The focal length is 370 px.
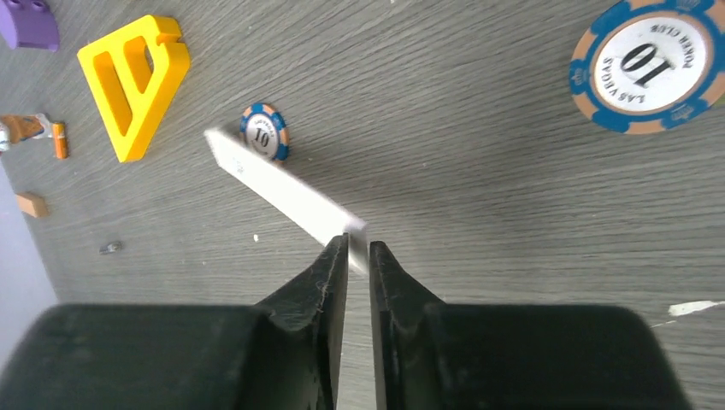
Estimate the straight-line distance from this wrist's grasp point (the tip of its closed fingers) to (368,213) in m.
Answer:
0.05

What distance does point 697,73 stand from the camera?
0.333 ft

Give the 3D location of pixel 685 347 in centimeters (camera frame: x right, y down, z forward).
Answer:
(11.5, 5.0, 13.1)

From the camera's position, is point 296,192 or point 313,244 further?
point 313,244

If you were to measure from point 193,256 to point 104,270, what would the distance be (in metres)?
0.23

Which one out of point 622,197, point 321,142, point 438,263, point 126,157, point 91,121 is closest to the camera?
point 622,197

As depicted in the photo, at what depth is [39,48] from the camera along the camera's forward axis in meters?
0.35

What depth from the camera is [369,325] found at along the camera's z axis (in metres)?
0.22

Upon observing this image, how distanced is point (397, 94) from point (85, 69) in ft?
0.95

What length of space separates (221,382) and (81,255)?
1.945 feet

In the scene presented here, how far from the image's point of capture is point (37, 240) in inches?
23.63

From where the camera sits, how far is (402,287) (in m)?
0.09

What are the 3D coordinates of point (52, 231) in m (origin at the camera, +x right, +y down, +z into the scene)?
(-0.458, 0.036, 0.537)

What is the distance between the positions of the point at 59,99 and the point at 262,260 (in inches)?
12.86

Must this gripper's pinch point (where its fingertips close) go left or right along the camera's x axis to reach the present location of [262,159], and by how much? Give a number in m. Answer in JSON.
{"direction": "left", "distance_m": 0.052}

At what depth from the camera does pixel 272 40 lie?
0.666ft

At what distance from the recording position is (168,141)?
0.956 feet

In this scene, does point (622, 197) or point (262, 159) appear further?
point (262, 159)

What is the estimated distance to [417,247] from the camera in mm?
184

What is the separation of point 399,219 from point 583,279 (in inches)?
3.28

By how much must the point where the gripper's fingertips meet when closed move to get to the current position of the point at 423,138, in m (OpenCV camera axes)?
(0.030, -0.047, 0.018)

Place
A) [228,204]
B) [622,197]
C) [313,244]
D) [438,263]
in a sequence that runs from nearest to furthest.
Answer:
[622,197] → [438,263] → [313,244] → [228,204]

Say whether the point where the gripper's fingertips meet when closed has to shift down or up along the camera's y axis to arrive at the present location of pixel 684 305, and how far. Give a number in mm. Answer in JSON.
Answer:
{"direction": "down", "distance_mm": 18}

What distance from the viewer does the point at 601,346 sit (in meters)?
0.03

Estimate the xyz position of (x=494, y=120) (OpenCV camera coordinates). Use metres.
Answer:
(0.052, -0.035, 0.148)

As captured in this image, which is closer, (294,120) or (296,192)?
(296,192)

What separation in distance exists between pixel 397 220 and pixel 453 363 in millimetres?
155
